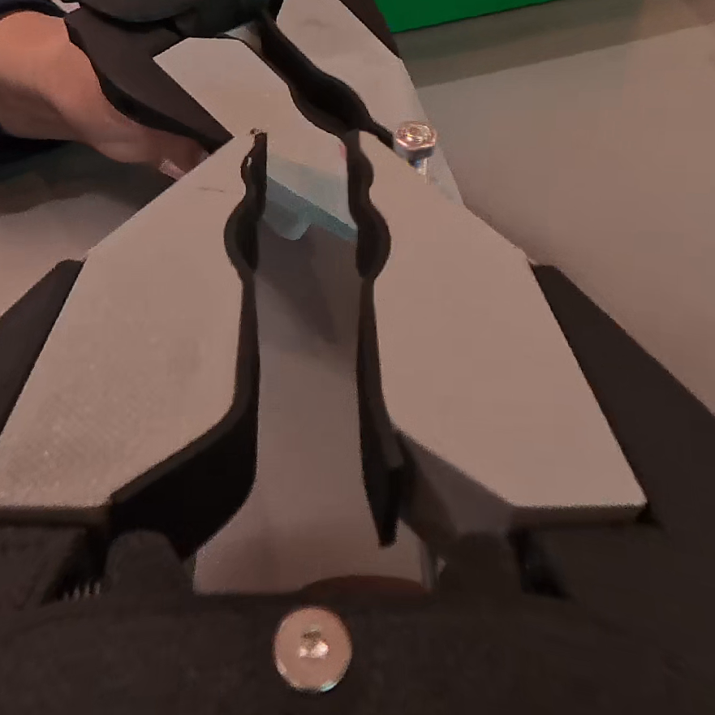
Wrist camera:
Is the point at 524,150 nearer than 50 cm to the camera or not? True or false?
true
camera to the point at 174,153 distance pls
approx. 23.0 cm
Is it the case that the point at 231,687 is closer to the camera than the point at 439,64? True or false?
true
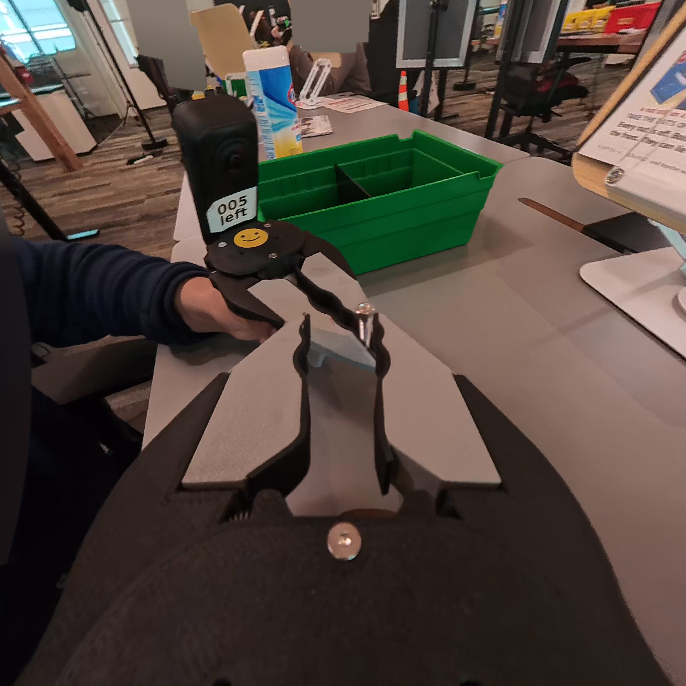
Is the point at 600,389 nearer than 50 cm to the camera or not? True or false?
true
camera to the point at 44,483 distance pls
approx. 24.3 cm
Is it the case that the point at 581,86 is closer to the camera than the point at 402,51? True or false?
false
